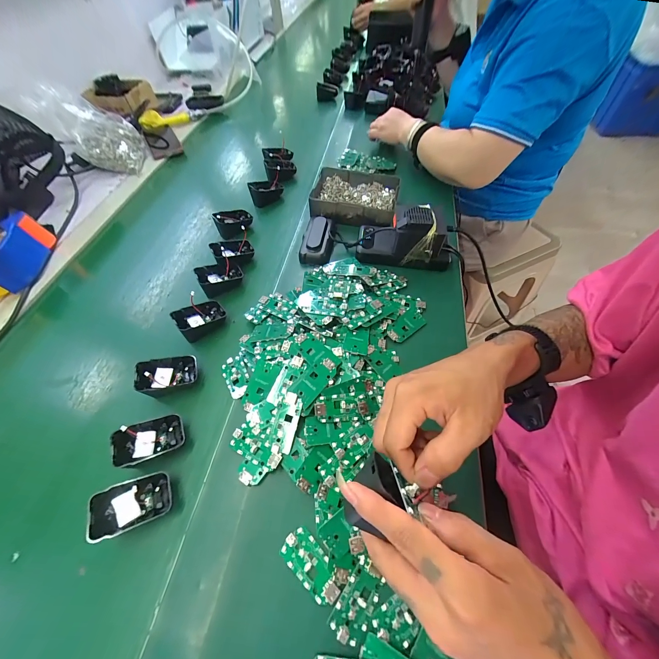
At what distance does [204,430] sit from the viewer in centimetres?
35.8

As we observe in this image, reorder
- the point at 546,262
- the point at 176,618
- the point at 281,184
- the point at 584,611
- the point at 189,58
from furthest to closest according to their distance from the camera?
the point at 189,58
the point at 546,262
the point at 281,184
the point at 584,611
the point at 176,618

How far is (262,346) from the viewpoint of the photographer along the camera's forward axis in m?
0.390

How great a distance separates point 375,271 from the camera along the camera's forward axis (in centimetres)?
45.9

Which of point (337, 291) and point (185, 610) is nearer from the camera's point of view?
point (185, 610)

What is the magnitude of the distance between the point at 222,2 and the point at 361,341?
5.109 feet

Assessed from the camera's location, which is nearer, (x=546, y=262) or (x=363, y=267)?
(x=363, y=267)

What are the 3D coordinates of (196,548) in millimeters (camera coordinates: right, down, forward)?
(-131, 216, 285)

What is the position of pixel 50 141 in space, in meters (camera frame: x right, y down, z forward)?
(-0.591, -0.398, 0.612)

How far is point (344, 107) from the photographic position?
839 mm

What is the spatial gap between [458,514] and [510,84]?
0.646 metres

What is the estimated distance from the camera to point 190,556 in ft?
0.924

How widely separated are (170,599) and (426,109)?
123.7cm

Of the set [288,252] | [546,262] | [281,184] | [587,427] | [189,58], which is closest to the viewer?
[587,427]

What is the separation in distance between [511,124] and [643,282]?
0.398 meters

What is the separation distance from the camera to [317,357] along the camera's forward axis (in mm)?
359

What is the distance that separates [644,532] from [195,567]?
1.346 ft

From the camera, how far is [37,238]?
0.522 meters

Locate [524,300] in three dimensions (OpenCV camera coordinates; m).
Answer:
(0.694, -0.105, 1.025)

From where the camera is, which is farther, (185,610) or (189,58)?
(189,58)

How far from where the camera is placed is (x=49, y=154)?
0.620 metres

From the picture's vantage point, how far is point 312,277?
1.528ft

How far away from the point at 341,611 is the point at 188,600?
14.0 centimetres
